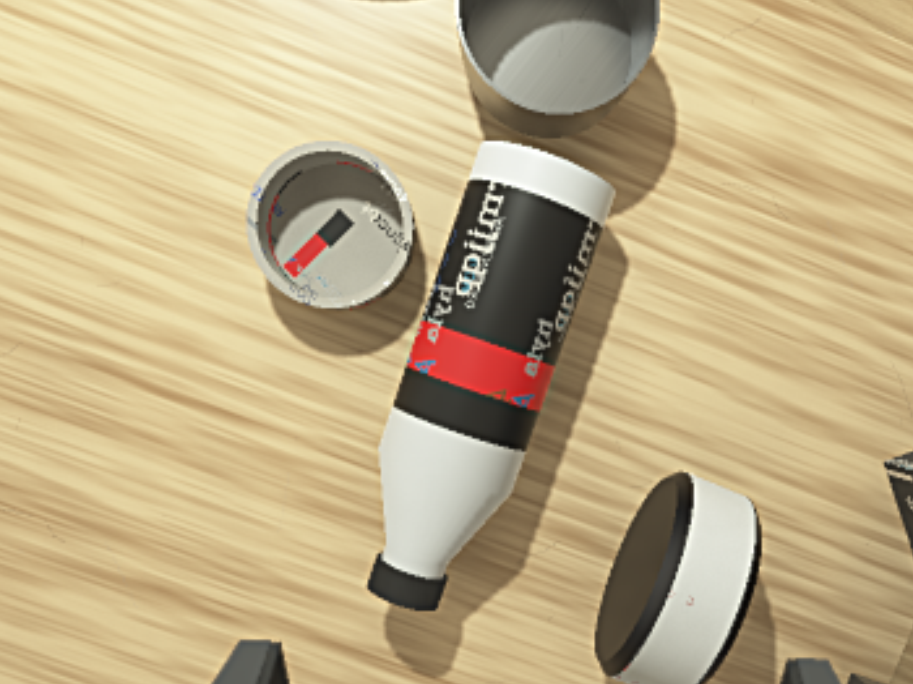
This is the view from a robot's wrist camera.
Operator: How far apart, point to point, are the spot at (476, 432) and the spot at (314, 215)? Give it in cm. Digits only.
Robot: 12
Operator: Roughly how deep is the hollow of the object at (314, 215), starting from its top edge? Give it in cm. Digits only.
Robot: 2
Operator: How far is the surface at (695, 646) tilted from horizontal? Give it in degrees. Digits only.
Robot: 16
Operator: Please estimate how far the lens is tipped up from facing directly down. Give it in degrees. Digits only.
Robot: 1
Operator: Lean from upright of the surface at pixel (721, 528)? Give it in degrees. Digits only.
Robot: 45
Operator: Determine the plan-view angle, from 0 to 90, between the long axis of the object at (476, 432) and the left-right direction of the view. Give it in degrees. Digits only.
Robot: 71
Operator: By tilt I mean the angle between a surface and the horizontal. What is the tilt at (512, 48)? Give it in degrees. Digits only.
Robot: 0
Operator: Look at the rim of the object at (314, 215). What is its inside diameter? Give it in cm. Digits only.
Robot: 6
